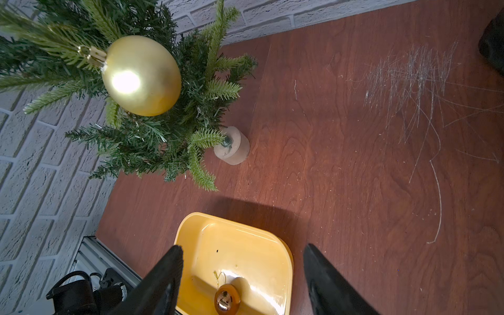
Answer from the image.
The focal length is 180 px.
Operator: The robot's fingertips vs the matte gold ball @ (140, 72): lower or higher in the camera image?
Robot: lower
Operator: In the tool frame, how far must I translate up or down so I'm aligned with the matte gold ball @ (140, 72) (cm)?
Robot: 8.0 cm up
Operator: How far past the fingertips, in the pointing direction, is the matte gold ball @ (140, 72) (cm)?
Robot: 7.5 cm
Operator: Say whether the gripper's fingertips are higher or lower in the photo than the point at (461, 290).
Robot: higher
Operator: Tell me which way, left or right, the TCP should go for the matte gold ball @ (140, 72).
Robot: left
